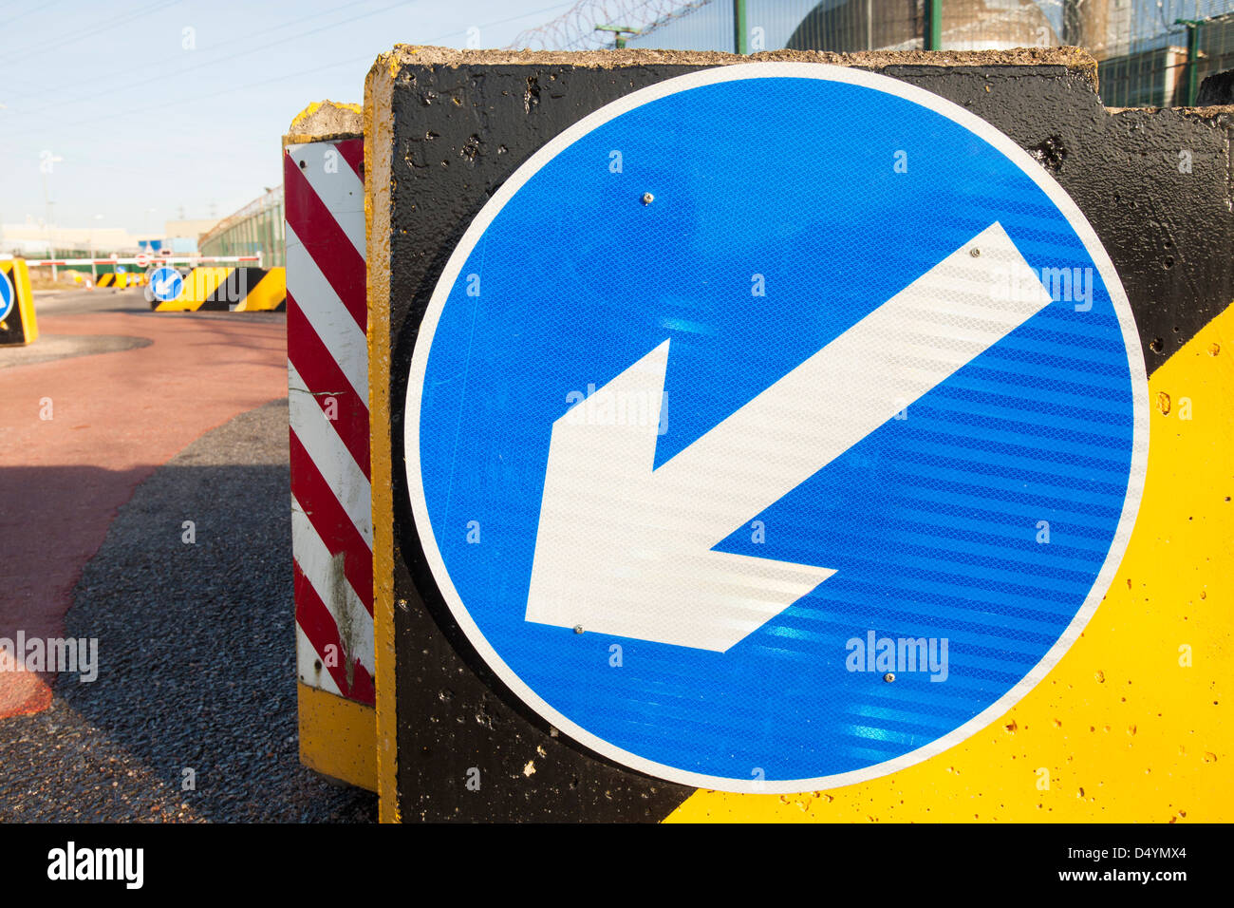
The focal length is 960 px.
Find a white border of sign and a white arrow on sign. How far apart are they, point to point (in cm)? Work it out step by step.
White border of sign: at (737, 75), depth ~ 76.0 cm
White arrow on sign: at (748, 463), depth ~ 76.8 cm
Gap across the image ~ 30.7 cm
Depth gap = 76.8 - 76.0 = 0.8 cm
Total distance = sqrt(gap across the image**2 + depth gap**2) = sqrt(30.7**2 + 0.8**2) = 30.7 cm
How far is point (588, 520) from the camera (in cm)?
78.0
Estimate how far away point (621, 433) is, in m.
0.770
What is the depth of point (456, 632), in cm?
79.9
